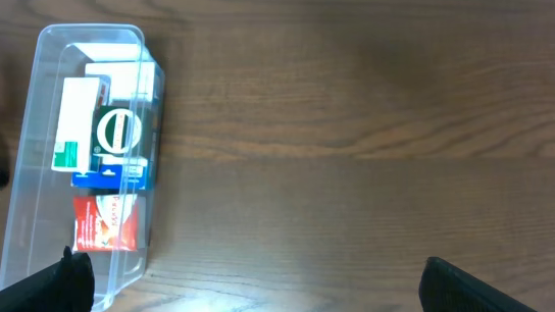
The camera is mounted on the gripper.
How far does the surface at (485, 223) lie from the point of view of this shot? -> About 0.416 m.
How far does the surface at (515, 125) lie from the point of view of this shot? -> About 0.432 m.
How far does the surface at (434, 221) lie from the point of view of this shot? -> About 0.419 m.
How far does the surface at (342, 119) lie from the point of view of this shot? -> About 0.442 m.
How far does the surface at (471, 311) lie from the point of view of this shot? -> About 0.075 m.
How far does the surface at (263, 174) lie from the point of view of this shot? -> About 0.436 m.
